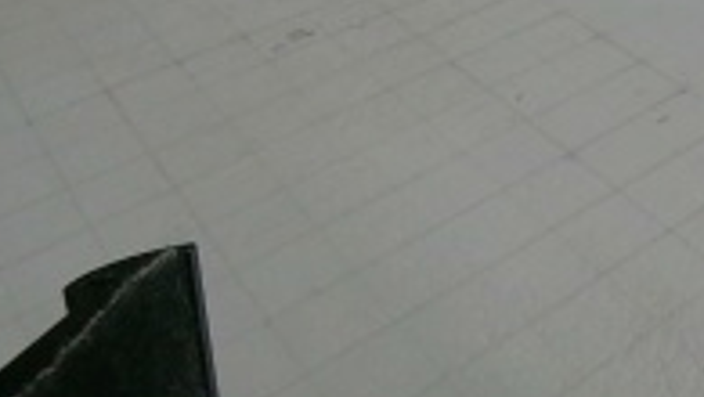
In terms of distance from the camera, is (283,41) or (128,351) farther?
(283,41)

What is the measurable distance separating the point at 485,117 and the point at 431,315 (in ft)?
0.248

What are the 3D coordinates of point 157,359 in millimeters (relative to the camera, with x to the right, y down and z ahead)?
(-20, 17, 85)

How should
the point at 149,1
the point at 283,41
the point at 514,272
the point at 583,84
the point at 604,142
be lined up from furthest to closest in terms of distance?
the point at 149,1 → the point at 283,41 → the point at 583,84 → the point at 604,142 → the point at 514,272

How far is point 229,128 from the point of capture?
0.819ft

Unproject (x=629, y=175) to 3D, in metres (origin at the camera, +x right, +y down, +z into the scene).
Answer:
(0.077, -0.007, 0.208)

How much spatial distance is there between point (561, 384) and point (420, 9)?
163 mm

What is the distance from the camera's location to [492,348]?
17.5 centimetres

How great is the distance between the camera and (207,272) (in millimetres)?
205

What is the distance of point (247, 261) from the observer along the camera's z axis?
20.8cm

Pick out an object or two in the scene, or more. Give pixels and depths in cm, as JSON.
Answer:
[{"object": "gridded mat", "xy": [510, 113], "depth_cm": 23.5}]

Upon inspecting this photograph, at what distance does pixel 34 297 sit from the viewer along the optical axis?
0.210m

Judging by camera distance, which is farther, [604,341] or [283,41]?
[283,41]

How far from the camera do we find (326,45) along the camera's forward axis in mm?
276

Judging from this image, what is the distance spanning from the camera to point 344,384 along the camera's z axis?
17.5cm

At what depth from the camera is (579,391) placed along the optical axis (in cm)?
16.3

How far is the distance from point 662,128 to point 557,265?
6.2 cm

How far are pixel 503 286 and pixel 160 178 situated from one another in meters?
0.105
